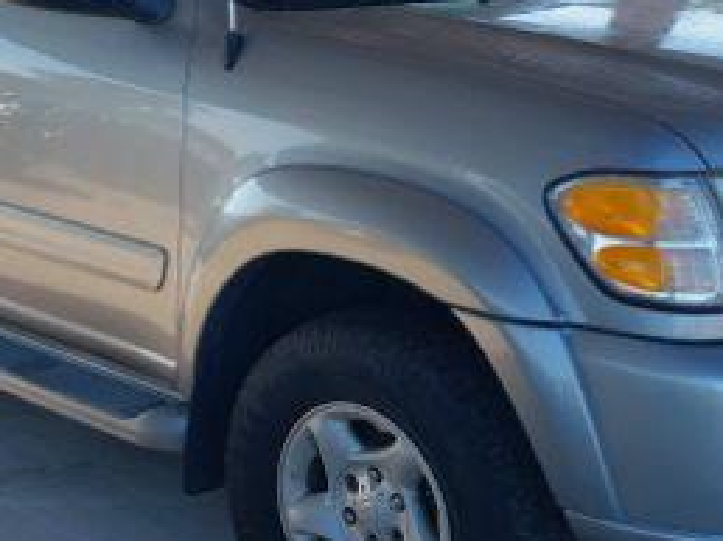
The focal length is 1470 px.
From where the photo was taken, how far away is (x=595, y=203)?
252 centimetres

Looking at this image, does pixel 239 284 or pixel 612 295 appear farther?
pixel 239 284

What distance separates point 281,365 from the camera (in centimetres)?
297

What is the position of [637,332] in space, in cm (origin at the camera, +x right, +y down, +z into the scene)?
(47, 10, 249)

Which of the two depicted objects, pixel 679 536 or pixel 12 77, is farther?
pixel 12 77

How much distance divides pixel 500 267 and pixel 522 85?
37cm

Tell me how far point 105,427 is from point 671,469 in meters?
1.38

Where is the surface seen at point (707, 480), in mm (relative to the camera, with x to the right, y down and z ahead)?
(578, 350, 2462)

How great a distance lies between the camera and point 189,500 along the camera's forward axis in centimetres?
399

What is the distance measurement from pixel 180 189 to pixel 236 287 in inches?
10.1

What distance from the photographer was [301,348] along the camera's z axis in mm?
2927

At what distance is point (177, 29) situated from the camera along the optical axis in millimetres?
3165

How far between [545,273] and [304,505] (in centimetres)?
80

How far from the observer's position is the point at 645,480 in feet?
8.16

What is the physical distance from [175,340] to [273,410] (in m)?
0.36

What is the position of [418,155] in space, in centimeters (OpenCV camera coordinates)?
(11, -21, 271)

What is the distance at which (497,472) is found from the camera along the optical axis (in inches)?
104

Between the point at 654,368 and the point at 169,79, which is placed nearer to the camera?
the point at 654,368

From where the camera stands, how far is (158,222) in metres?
3.20

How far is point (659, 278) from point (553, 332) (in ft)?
0.66

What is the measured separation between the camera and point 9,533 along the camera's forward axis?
3.70 metres
